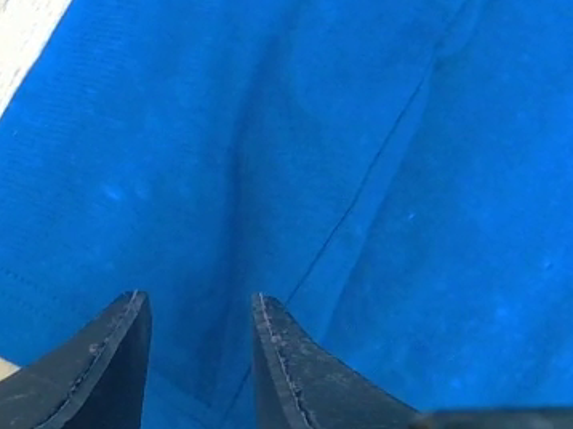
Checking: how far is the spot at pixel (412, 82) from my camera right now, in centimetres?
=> 17
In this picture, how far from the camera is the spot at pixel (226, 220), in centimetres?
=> 18
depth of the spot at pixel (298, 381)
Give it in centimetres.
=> 9
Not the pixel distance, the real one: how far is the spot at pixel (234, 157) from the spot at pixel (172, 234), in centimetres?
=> 3
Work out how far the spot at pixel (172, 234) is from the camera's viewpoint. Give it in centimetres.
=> 18
